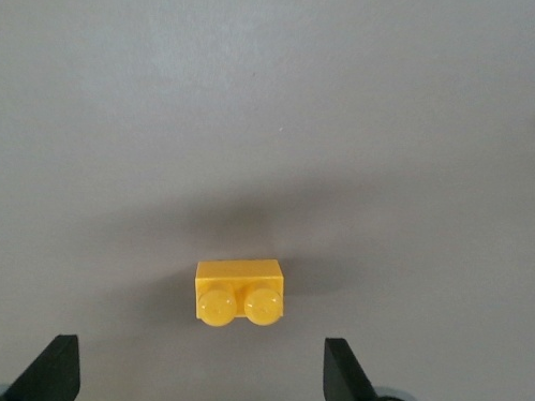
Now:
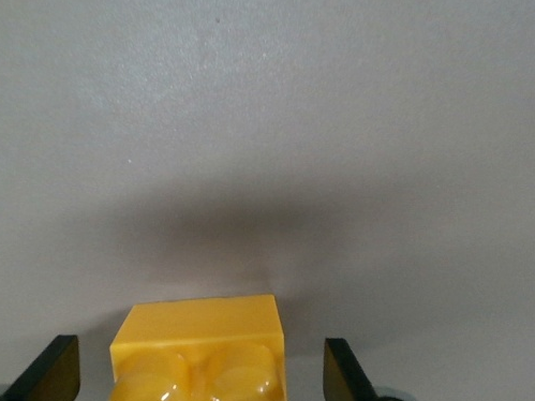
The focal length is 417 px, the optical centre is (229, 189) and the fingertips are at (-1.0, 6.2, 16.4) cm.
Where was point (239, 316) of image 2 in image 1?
[259, 269]
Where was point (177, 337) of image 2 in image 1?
[227, 276]
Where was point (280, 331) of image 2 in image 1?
[282, 276]
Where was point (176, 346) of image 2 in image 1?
[227, 280]
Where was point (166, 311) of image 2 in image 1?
[218, 264]
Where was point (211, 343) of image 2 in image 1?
[245, 280]
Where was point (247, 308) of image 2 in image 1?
[261, 265]
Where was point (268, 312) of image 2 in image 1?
[274, 268]
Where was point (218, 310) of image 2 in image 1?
[246, 266]
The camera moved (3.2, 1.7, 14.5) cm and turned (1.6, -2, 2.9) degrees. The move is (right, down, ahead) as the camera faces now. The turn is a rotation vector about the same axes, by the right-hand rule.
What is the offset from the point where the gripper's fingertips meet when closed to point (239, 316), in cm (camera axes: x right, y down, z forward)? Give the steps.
In image 1: (259, 269)
Lens distortion: small
With the camera's turn undone = (259, 269) rotated by (-1.6, 2, -2.9) degrees = (278, 279)
Shift in x = 278 - 239 = 39 px
Pixels from centre = 278 - 229 = 49 px
Depth = (focal length · move right - pixels from centre · move ahead) / shift = (417 · 3.2 - 49 · 14.5) / 39 = (1334.4 - 710.5) / 39 = 623.9 / 39 = 16.0 cm
Right of the camera = (x - centre x) · depth / focal length = (239 - 229) · 16.0 / 417 = 0.4 cm
Down from the camera = (y - centre y) · depth / focal length = (316 - 189) · 16.0 / 417 = 4.9 cm
From the fingertips = (right, down, depth) - fingertips = (0.4, 4.9, 16.0) - (-1.0, 6.2, 16.4) = (1.4, -1.3, -0.4) cm
Between the fingers? maybe
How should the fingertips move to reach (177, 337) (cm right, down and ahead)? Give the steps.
In image 1: (227, 276)
Lens distortion: small
With the camera's turn undone = (227, 276) rotated by (-1.6, 2, -2.9) degrees = (246, 288)
Shift in x = 246 - 177 = 69 px
Pixels from centre = 246 - 229 = 17 px
Depth = (focal length · move right - pixels from centre · move ahead) / shift = (417 · 3.2 - 17 · 14.5) / 69 = (1334.4 - 246.5) / 69 = 1087.9 / 69 = 15.8 cm
Right of the camera = (x - centre x) · depth / focal length = (177 - 229) · 15.8 / 417 = -2.0 cm
Down from the camera = (y - centre y) · depth / focal length = (337 - 189) · 15.8 / 417 = 5.6 cm
From the fingertips = (right, down, depth) - fingertips = (-2.0, 5.6, 15.8) - (-1.0, 6.2, 16.4) = (-1.0, -0.6, -0.6) cm
Between the fingers? yes
